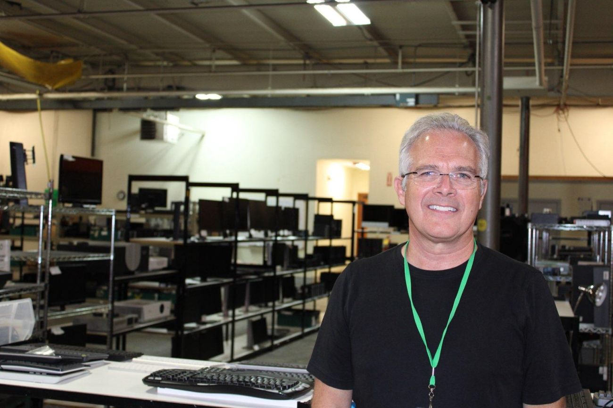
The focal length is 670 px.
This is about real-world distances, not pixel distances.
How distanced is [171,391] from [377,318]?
2.90 feet

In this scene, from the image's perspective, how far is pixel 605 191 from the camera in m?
11.0

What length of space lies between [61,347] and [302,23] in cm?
714

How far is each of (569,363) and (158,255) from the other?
7.15m

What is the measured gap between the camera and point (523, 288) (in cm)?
135

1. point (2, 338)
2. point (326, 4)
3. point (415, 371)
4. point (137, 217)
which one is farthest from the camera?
point (137, 217)

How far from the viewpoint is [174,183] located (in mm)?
12719

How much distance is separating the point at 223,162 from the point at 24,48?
3.85 m

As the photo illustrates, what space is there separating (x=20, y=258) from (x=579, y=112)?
9223 millimetres

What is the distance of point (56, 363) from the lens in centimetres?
221

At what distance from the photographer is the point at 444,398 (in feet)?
4.31

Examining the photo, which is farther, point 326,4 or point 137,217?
point 137,217

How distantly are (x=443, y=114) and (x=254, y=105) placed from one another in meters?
9.41

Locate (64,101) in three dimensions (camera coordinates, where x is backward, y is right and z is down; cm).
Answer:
(-1189, -433, -183)

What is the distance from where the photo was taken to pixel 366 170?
15.6 m

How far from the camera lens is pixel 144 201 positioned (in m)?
8.59

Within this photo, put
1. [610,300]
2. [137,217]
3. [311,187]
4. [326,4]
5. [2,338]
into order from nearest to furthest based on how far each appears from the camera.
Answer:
[2,338]
[610,300]
[326,4]
[137,217]
[311,187]

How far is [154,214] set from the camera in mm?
8664

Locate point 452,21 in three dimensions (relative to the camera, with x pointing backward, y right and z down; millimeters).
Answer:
(-8312, 1824, -2278)

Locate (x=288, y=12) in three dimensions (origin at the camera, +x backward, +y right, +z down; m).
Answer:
(-8.45, -0.23, -2.43)

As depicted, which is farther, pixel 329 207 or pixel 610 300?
pixel 329 207

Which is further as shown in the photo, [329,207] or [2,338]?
[329,207]

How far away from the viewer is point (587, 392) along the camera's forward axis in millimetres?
1890
